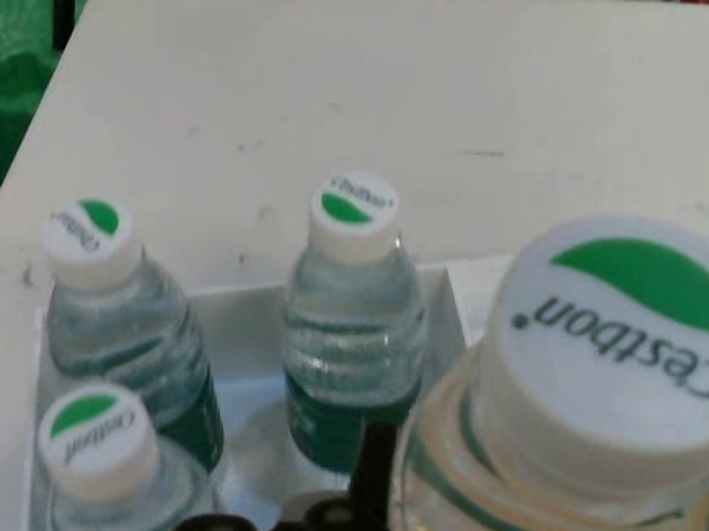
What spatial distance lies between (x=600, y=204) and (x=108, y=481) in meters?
0.40

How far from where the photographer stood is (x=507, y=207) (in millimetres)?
603

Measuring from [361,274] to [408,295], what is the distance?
0.03 meters

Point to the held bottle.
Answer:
(598, 429)

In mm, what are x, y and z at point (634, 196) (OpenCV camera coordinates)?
(170, -42, 606)

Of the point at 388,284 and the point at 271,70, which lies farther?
the point at 271,70

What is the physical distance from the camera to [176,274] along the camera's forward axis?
0.58m

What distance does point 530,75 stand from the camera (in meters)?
0.68

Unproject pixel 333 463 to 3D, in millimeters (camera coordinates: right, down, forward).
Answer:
(-9, 89, 438)

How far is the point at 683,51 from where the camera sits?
2.279 feet

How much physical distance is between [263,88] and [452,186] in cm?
15.8

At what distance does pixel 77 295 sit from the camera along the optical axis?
34.8cm

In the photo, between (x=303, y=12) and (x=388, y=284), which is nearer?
(x=388, y=284)

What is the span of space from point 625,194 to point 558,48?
0.14 meters

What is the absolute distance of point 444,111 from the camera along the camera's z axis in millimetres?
661

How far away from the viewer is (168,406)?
15.31 inches

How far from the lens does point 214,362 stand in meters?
0.51

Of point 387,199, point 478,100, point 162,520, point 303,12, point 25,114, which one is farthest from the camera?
point 25,114
